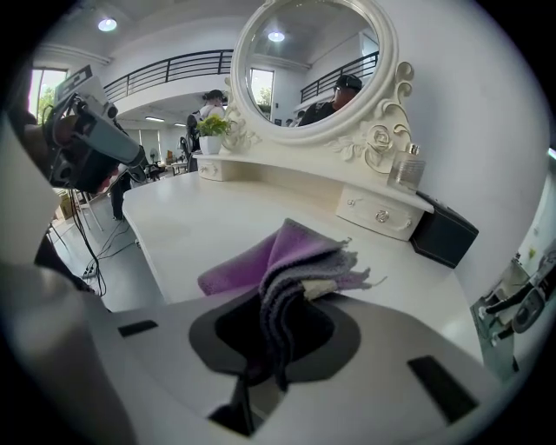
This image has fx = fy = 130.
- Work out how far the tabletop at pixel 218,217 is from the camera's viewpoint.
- Approximately 23.8 cm.
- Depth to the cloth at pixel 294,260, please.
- Approximately 8.1 cm.
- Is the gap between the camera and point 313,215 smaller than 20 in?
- Yes.
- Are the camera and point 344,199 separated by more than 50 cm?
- No.
